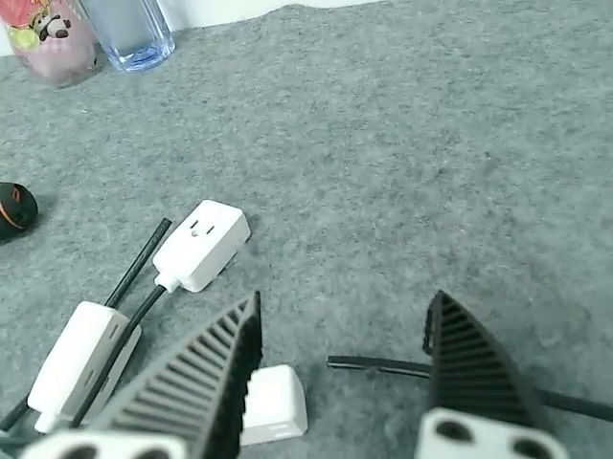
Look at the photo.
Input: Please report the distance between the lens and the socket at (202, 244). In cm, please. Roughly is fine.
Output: 22 cm.
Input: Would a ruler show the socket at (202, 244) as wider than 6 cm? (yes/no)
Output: No.
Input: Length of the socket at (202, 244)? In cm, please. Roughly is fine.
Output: 6 cm.
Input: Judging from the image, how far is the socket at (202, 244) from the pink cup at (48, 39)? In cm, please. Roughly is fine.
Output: 26 cm.
